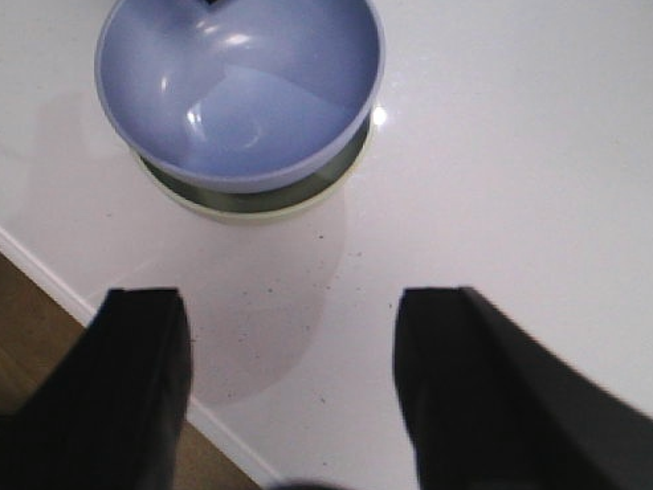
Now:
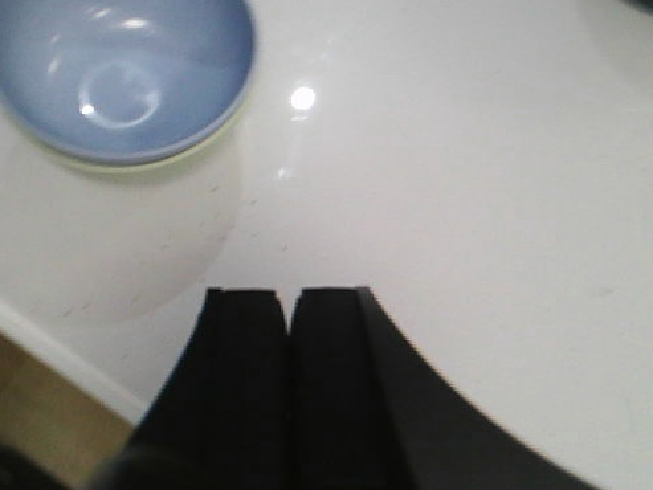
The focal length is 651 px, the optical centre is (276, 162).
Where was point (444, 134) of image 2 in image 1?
[555, 200]
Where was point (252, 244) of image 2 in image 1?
[355, 296]
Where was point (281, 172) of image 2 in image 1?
[386, 226]
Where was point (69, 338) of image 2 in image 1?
hidden
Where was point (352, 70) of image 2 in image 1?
[463, 127]
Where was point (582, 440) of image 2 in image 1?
out of view
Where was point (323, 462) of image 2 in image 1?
on the gripper
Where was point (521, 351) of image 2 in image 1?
hidden
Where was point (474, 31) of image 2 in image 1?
[591, 95]
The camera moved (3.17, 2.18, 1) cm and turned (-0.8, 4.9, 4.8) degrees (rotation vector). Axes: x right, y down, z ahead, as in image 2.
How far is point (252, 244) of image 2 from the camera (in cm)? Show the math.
Same point in image 1: (355, 296)
Lens distortion: small
With the camera's turn undone = (355, 296) rotated by (0.8, -4.9, -4.8) degrees = (309, 281)
Parallax in x = 309 − 252 = 57 px
Pixels from centre = 309 − 276 = 33 px
Depth = (focal length × move right − pixels from centre × move ahead) ÷ parallax = (651 × 3.17 − 33 × 1) ÷ 57 = (2063.67 − 33) ÷ 57 = 2030.67 ÷ 57 = 35.6 cm
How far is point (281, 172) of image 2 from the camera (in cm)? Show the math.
Same point in image 1: (386, 226)
Lens distortion: small
With the camera's turn undone = (386, 226) rotated by (0.8, -4.9, -4.8) degrees = (334, 209)
Parallax in x = 334 − 281 = 53 px
Pixels from centre = 334 − 276 = 58 px
Depth = (focal length × move right − pixels from centre × move ahead) ÷ parallax = (651 × 3.17 − 58 × 1) ÷ 53 = (2063.67 − 58) ÷ 53 = 2005.67 ÷ 53 = 37.8 cm
